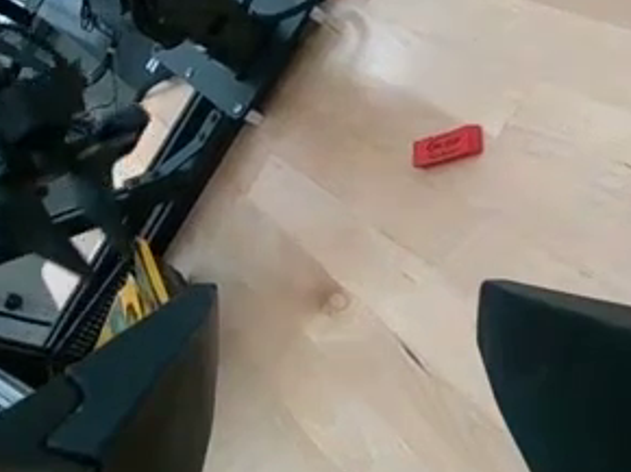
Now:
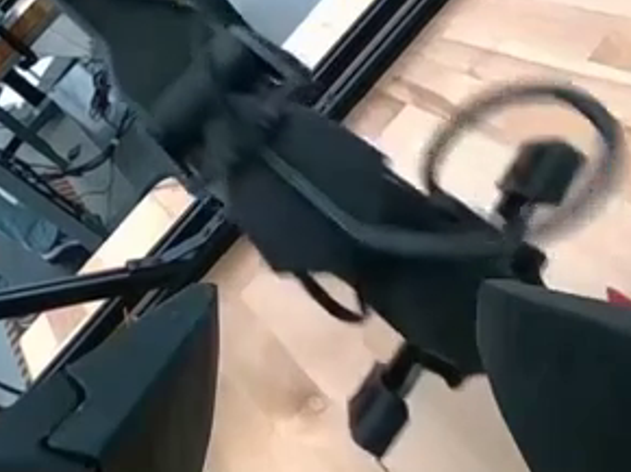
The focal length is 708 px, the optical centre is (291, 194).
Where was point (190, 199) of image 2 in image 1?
[182, 101]
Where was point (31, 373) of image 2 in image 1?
[55, 302]
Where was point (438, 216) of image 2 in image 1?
moved
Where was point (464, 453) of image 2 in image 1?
hidden
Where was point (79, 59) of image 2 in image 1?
out of view
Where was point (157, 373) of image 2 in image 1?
on the gripper
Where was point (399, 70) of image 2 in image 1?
out of view
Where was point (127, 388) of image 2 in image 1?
on the gripper
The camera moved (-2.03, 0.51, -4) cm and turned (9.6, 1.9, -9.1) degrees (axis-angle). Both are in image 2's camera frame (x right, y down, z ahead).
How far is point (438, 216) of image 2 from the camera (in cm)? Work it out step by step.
Same point in image 1: it moved, so can't triangulate
Depth by eye ≈ 31.2 cm
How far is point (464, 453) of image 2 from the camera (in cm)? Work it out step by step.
Same point in image 1: hidden, so can't triangulate
Depth by eye ≈ 43.3 cm
